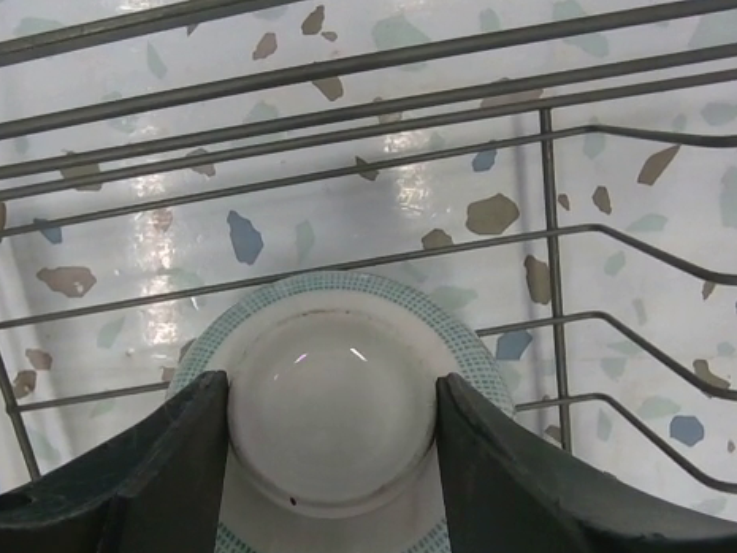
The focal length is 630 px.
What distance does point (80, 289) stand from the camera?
0.22m

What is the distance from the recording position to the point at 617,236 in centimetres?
23.2

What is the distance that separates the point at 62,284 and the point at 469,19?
0.17 m

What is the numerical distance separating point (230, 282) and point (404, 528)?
4.69 inches

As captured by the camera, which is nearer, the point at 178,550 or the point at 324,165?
the point at 178,550

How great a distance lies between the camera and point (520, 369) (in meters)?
0.24

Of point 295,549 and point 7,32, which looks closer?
point 295,549

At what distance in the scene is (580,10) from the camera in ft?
0.71

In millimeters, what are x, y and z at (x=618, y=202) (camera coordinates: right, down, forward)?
(90, -26, 229)

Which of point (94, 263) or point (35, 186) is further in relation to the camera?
point (94, 263)

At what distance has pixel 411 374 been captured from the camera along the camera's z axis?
0.14 meters

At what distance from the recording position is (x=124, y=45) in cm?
20.8

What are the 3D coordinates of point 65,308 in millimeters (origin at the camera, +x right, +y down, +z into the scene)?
(-112, 12, 224)

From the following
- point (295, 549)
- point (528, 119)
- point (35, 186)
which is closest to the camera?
point (295, 549)

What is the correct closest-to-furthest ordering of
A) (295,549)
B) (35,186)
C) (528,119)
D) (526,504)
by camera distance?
(526,504), (295,549), (35,186), (528,119)

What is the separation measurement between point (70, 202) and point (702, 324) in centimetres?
23.8

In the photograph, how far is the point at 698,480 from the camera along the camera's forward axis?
0.837ft

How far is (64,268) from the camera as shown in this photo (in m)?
0.22

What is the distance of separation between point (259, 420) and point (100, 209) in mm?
123

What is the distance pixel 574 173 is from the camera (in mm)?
226

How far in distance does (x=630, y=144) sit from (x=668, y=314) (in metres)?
0.07

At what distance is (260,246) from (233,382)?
93 millimetres

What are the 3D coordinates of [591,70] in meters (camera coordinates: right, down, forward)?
(0.076, -0.070, 0.219)
